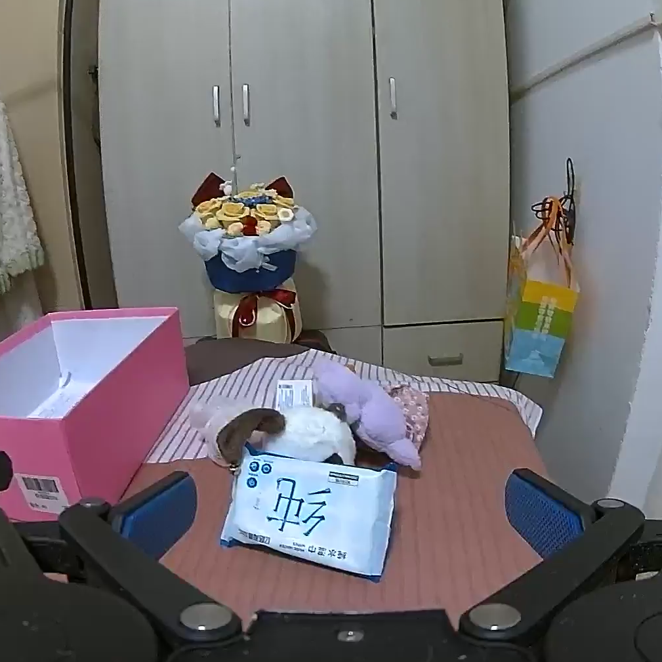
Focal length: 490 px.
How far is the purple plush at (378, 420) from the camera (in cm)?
42.9
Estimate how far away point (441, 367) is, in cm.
135.9
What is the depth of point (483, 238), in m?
1.222
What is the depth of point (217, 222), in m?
0.917
